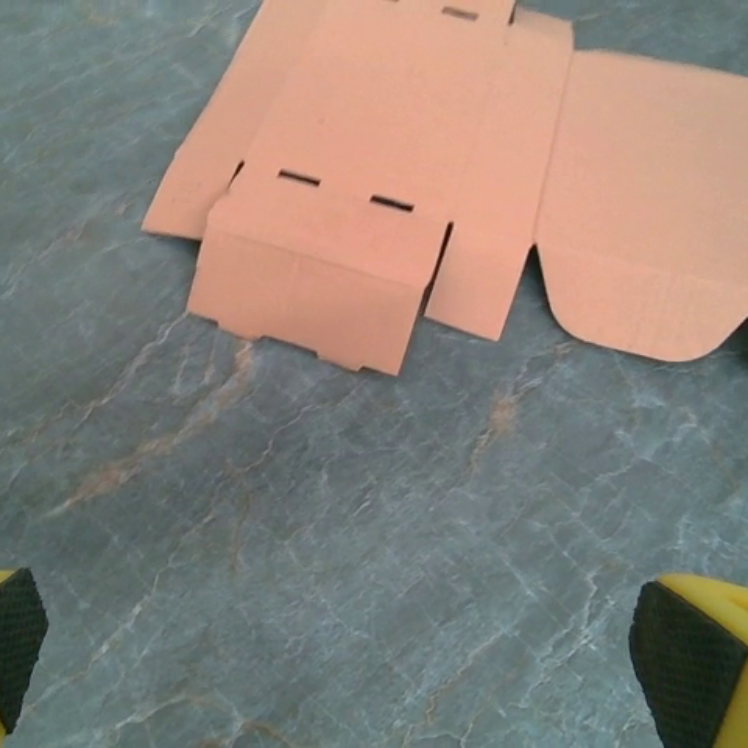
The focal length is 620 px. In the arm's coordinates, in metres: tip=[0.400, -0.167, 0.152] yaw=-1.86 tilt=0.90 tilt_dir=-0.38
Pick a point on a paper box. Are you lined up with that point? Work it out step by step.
Paper box: at (465, 156)
Spot straight below the gripper: (299, 640)
Error right in the image ≈ 0.075 m
Error up in the image ≈ 0.214 m
Image right, in the arm's axes = (cos(yaw), sin(yaw)) = (cos(-1.86), sin(-1.86)) = (-0.285, -0.958)
Image up, in the arm's axes = (-sin(yaw), cos(yaw)) = (0.958, -0.285)
Move = error right × image right + error up × image up = 0.075 × (-0.285, -0.958) + 0.214 × (0.958, -0.285) = (0.184, -0.133) m
Goal = tip + move = (0.400, -0.167) + (0.184, -0.133) = (0.584, -0.300) m
Distance to move = √(0.184² + (-0.133)²) = 0.227 m
Lined up (within 0.02 m)? 0.227 ≥ 0.02, so no
